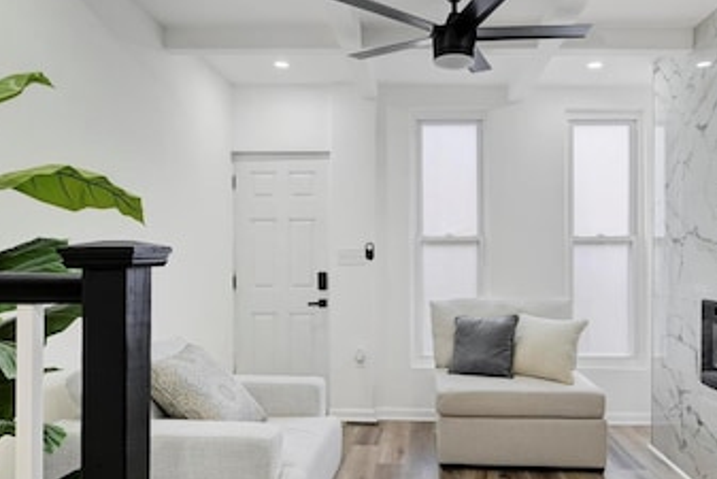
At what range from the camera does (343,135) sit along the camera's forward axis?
5.06m

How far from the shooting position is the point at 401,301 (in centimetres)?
507

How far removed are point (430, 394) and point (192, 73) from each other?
9.70 feet

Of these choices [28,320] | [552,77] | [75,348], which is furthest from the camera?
[552,77]

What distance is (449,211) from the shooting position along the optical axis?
5124mm

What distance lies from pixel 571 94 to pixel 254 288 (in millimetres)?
3000

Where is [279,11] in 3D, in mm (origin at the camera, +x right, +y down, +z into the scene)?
(-417, -1263, 3604)

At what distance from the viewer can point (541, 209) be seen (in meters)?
4.94

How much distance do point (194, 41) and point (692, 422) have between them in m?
3.71

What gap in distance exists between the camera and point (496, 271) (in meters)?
4.97

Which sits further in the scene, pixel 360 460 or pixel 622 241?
pixel 622 241

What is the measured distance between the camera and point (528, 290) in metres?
4.93

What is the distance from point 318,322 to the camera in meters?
5.04

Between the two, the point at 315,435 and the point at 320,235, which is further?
the point at 320,235

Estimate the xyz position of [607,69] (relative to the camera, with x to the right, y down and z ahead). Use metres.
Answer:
(1.85, -1.25, 4.49)

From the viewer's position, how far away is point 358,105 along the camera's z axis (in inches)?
199

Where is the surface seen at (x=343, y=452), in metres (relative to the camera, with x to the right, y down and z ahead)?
(-0.08, 1.43, 4.17)

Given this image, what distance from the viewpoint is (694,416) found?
134 inches

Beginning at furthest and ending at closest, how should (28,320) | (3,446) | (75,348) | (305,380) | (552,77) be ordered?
1. (552,77)
2. (305,380)
3. (75,348)
4. (3,446)
5. (28,320)

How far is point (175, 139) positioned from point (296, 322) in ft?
5.79

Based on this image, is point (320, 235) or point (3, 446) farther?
point (320, 235)

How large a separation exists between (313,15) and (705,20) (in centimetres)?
224

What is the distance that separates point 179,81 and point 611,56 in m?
2.76
